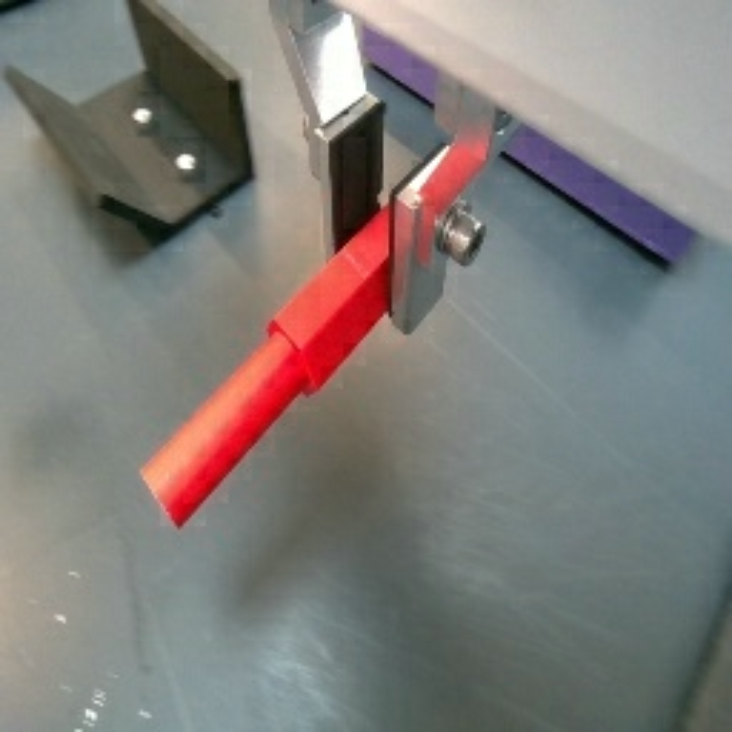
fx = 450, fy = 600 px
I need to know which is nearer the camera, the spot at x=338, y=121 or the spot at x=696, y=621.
Between the spot at x=338, y=121 and the spot at x=696, y=621, the one more in the foreground is the spot at x=338, y=121.
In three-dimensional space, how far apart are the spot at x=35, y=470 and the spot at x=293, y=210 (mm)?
The segment joining the spot at x=35, y=470 and the spot at x=293, y=210 has a length of 158 mm.
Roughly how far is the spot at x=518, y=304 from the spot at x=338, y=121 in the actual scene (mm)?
The distance separating the spot at x=518, y=304 and the spot at x=338, y=121 is roughly 131 mm.
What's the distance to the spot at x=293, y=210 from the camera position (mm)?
The spot at x=293, y=210 has a depth from the camera of 258 mm.
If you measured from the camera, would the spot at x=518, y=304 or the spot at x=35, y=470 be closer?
Checking the spot at x=518, y=304 against the spot at x=35, y=470, the one with less depth is the spot at x=35, y=470.
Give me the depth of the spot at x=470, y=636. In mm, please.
In camera coordinates, the spot at x=470, y=636 has a depth of 160 mm.
